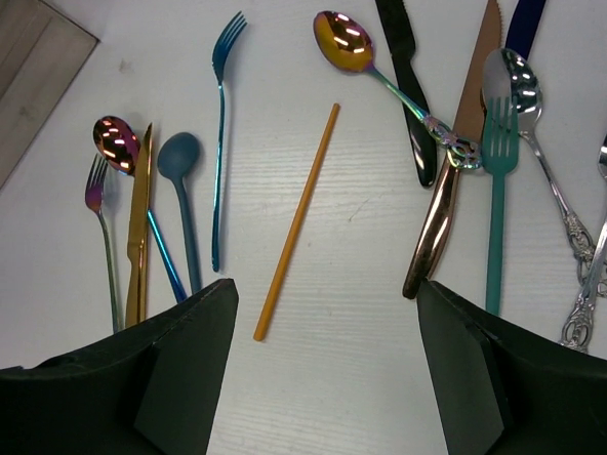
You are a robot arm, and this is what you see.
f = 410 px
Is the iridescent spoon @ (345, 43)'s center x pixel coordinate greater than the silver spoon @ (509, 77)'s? no
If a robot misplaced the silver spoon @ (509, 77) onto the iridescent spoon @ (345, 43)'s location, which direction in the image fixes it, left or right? right
